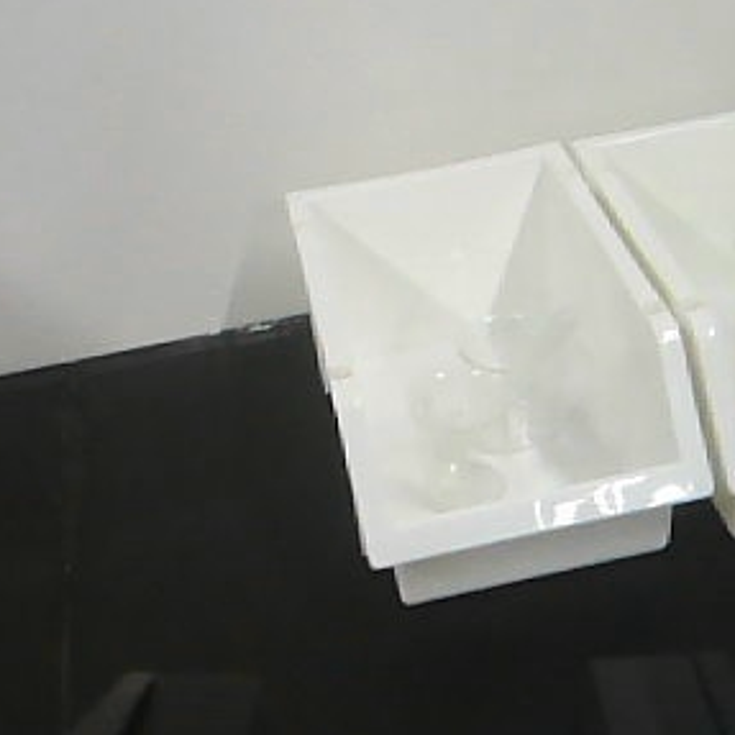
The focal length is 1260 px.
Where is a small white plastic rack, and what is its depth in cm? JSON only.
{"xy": [418, 259], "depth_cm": 69.9}
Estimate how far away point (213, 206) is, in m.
0.73
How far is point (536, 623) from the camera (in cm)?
56.9
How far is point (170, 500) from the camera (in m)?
0.66
